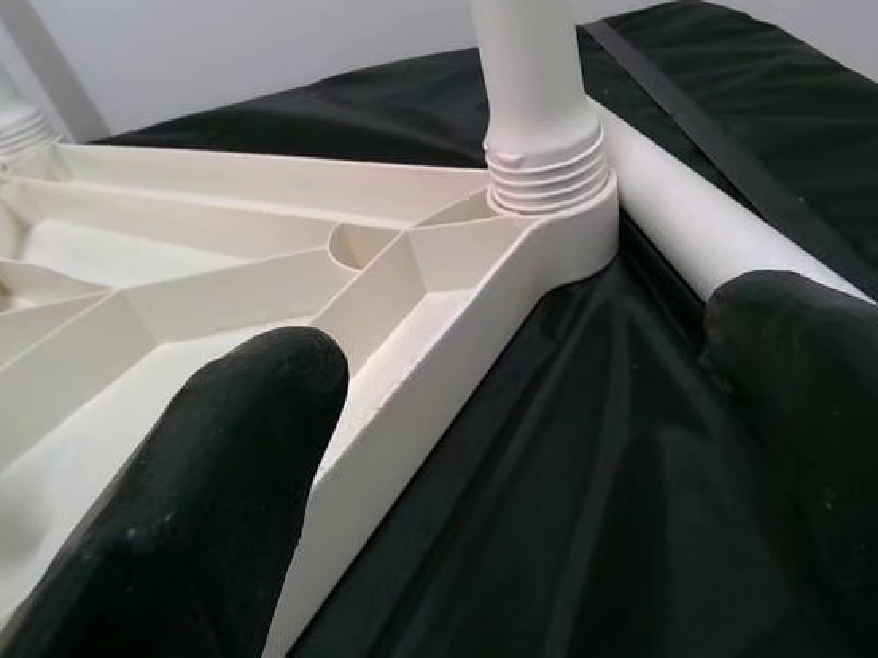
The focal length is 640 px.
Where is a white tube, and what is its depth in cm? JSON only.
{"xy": [544, 156], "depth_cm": 20.6}
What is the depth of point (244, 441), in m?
0.068
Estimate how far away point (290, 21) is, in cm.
52.3
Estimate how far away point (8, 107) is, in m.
0.477
